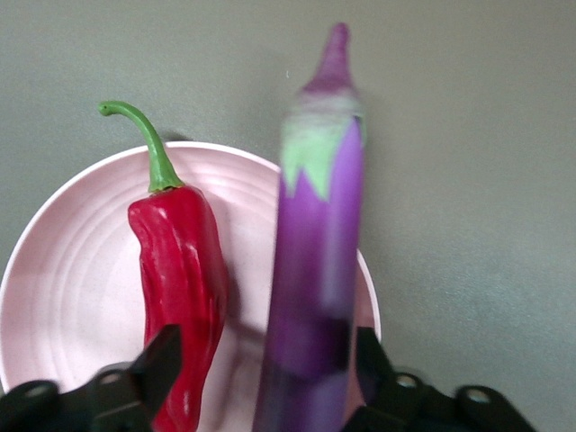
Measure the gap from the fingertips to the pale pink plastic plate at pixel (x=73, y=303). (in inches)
About 4.7 inches straight-line.

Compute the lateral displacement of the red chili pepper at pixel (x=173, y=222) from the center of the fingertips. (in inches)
Approximately 1.7 inches to the left.

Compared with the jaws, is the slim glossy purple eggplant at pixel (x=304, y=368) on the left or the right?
Right, no doubt.

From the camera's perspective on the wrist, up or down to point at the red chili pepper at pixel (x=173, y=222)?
Up, in the image.

